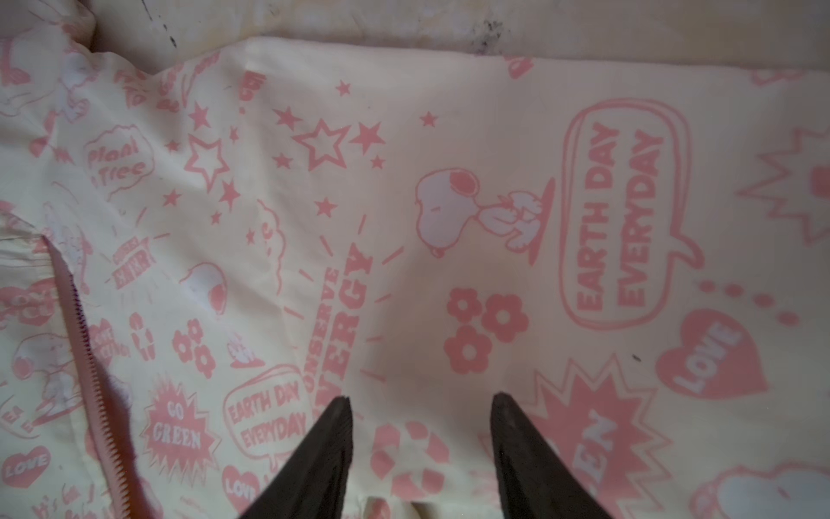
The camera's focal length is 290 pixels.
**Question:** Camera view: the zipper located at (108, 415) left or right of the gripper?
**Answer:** Left

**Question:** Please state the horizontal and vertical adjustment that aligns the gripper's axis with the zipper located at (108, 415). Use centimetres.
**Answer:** Left: 20.5 cm / down: 8.6 cm

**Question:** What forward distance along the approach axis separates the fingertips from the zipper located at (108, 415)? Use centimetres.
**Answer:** 6.3 cm

